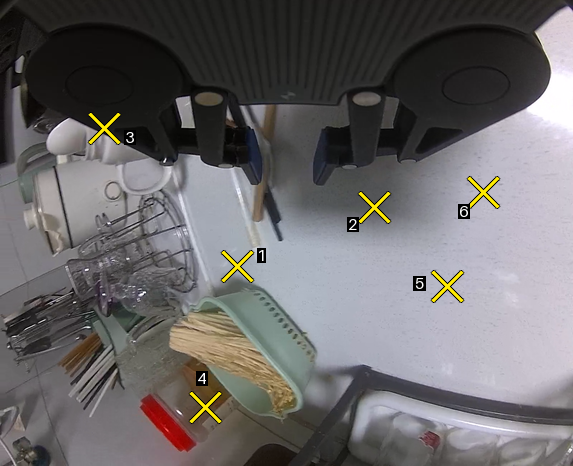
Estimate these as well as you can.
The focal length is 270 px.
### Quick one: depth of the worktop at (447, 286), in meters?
0.155 metres

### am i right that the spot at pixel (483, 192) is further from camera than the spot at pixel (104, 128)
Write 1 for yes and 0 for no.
1

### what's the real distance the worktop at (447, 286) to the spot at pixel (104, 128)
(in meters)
0.198 metres

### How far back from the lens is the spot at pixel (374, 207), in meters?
0.172 metres

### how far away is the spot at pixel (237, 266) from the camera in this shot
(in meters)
0.284 metres

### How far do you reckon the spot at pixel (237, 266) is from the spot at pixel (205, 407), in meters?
0.177 metres

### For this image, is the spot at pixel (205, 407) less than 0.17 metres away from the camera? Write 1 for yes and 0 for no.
0

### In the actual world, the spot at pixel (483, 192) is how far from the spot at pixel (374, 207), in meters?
0.074 metres

